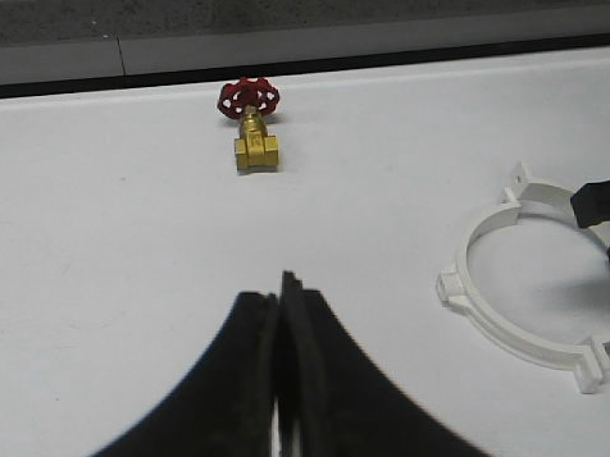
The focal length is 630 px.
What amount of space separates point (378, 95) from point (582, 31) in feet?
0.707

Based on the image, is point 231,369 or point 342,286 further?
point 342,286

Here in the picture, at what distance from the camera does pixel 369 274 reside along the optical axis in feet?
1.434

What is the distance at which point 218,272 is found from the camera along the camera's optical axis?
0.435 meters

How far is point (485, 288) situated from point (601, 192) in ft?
0.371

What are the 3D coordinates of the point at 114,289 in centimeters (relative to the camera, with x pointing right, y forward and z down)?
(-12.8, 42.1, 4.1)

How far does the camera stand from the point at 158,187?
1.587 ft

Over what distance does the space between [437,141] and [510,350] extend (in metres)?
0.192

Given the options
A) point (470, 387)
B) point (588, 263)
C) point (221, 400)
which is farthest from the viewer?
point (588, 263)

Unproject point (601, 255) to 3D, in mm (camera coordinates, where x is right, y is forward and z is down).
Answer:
(205, 452, 18)

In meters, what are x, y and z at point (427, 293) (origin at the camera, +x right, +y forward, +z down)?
(0.081, 0.428, 0.043)

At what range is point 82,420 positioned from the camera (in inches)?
14.32

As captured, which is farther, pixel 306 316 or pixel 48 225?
pixel 48 225

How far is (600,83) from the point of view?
570mm

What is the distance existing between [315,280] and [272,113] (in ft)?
0.591

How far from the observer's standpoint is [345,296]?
0.425m

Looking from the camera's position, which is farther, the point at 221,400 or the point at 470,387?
the point at 470,387

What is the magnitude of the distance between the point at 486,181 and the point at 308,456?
449 mm

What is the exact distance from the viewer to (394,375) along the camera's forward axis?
0.390m

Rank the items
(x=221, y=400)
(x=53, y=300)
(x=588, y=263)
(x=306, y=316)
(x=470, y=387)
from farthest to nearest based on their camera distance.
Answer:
1. (x=588, y=263)
2. (x=53, y=300)
3. (x=470, y=387)
4. (x=306, y=316)
5. (x=221, y=400)

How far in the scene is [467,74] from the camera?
1.891 feet

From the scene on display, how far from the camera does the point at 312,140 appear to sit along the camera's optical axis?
522 millimetres

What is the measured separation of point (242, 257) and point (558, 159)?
0.264m
